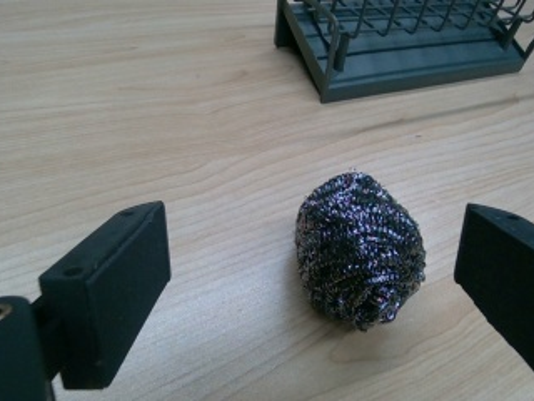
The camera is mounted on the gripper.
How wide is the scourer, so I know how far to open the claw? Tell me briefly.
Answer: 0.057 m, roughly.
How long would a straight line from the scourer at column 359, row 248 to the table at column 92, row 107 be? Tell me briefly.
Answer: approx 0.208 m
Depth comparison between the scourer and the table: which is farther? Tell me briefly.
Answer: That's the table.
